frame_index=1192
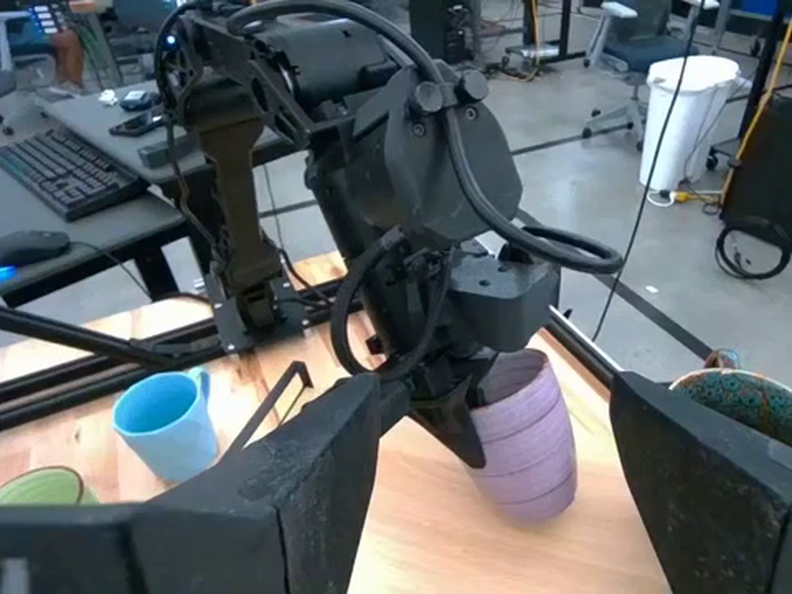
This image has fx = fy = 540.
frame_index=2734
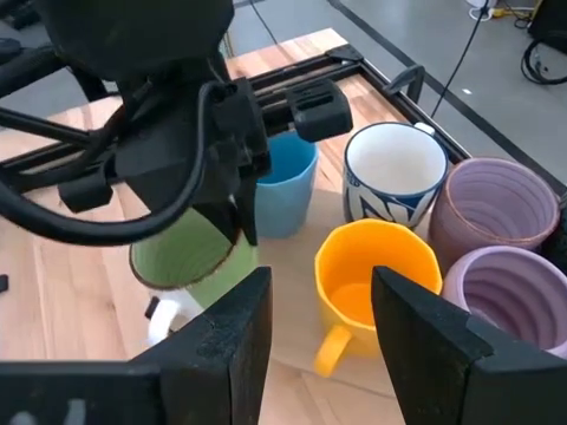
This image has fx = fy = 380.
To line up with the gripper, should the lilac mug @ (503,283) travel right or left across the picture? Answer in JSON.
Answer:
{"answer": "left"}
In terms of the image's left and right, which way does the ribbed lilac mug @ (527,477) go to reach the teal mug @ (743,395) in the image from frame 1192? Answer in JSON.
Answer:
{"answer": "right"}
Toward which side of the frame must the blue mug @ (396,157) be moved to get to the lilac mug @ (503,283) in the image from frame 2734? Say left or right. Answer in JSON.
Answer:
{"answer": "right"}
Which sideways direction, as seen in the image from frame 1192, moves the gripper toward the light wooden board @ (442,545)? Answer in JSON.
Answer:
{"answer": "left"}
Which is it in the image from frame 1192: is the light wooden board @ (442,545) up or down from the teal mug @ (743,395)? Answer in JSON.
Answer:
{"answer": "down"}
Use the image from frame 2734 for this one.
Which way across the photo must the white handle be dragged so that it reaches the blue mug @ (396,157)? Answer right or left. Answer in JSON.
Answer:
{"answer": "right"}
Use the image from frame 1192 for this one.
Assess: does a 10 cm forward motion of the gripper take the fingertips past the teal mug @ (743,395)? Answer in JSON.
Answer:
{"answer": false}
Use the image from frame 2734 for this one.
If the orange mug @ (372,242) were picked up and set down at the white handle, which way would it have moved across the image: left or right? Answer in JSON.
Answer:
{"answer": "left"}
